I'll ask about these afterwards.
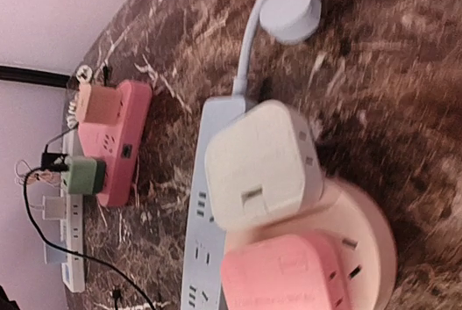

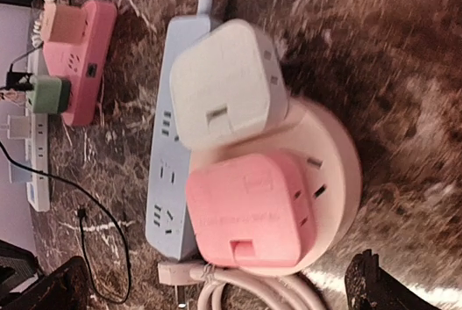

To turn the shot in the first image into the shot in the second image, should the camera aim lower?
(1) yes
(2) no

1

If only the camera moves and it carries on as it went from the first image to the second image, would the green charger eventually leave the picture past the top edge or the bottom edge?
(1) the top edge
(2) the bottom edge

1

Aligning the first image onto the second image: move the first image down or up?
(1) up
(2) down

1

